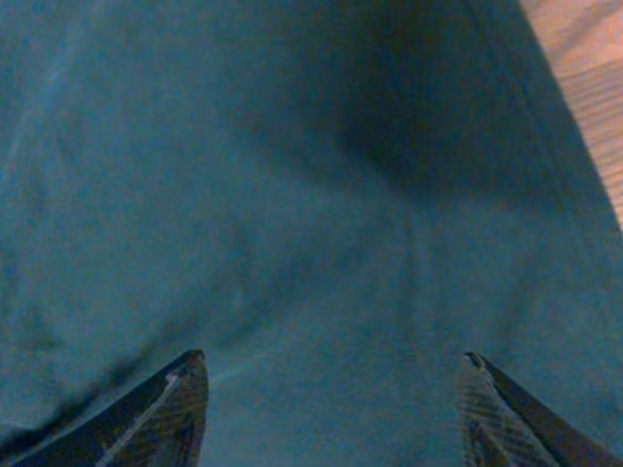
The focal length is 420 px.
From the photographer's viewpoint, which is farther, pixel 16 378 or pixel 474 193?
pixel 16 378

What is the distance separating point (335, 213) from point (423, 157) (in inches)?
1.80

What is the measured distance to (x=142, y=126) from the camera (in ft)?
0.659

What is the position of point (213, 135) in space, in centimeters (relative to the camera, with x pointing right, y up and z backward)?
(-4.5, 4.5, -19.6)

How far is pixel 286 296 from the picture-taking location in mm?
196

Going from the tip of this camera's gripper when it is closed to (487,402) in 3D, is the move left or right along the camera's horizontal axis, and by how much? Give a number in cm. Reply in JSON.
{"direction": "right", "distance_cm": 2.8}

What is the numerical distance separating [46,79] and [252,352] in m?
0.164

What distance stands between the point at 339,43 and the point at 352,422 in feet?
0.563

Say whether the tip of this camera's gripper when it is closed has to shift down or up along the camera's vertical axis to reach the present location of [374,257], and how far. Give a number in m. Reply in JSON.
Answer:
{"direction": "up", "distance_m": 0.024}

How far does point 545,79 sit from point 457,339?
117mm

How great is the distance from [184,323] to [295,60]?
0.133m

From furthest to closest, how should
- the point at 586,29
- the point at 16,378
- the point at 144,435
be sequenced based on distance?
the point at 16,378 → the point at 586,29 → the point at 144,435

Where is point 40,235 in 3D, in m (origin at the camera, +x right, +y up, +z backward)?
(-0.134, -0.001, -0.214)

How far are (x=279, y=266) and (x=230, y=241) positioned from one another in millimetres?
26

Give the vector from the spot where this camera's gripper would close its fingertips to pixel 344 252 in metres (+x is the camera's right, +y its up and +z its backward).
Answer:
(0.010, 0.026, -0.095)

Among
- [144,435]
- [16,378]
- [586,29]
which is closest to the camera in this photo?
[144,435]

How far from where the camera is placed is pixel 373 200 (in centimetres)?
18.6

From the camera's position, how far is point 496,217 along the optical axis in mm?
178

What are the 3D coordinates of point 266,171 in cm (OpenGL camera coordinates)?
(-2.0, 2.8, -19.3)

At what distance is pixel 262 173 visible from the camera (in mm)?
193

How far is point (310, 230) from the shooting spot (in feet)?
0.629

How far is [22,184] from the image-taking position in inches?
8.41

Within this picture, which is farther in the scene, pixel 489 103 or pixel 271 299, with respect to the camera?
pixel 271 299

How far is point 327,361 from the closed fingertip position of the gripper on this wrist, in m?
0.103

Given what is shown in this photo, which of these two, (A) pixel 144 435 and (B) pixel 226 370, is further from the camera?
(B) pixel 226 370

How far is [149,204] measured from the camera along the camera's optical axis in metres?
0.204

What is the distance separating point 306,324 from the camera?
19.5 cm
